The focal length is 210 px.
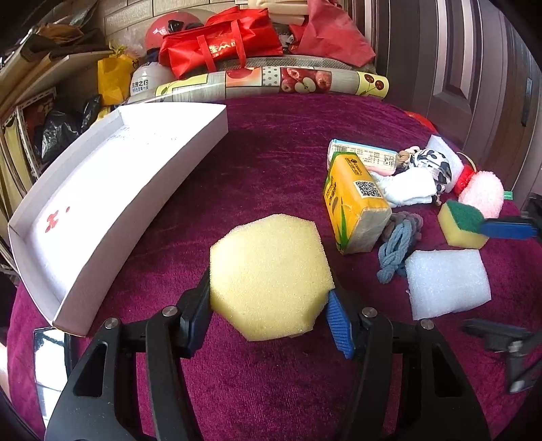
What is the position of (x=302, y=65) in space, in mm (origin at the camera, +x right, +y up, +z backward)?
(114, 528, -552)

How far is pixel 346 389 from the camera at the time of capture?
8.5 centimetres

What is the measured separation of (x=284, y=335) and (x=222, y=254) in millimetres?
49

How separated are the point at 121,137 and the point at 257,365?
0.378 m

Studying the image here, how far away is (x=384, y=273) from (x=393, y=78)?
887mm

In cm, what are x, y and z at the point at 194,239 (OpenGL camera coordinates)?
(-6.0, -1.4, -16.4)

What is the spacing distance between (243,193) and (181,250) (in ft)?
0.277

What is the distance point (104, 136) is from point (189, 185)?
0.249 meters

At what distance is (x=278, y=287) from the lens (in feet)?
0.291

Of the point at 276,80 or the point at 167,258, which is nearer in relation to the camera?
the point at 167,258

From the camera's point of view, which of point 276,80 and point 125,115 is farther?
point 276,80

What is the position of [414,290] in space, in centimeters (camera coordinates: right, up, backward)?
(9.9, -4.6, -11.1)

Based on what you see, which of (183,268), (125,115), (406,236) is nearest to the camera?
(406,236)

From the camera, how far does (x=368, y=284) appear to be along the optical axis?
0.438 ft

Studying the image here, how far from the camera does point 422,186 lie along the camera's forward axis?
0.159 m

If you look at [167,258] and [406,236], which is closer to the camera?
[406,236]

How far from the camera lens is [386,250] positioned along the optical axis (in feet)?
0.462

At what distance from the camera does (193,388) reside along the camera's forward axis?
0.286ft

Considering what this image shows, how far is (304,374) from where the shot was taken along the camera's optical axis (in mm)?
95

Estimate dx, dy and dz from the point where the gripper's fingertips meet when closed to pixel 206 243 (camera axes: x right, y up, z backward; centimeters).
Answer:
(-4.9, 1.8, -3.2)

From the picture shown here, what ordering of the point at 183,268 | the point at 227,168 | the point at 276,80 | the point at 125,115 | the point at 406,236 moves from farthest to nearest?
the point at 276,80, the point at 125,115, the point at 227,168, the point at 183,268, the point at 406,236

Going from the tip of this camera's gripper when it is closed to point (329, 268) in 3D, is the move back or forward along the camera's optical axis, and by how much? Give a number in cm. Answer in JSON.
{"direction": "back", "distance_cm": 3.2}

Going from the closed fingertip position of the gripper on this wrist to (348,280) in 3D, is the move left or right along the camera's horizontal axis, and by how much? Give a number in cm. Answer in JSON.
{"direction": "right", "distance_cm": 5.7}

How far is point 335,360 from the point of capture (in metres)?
0.099

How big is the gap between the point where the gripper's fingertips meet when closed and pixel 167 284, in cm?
7.4

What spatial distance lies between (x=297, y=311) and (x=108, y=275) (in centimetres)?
14.4

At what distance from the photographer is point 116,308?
0.118 meters
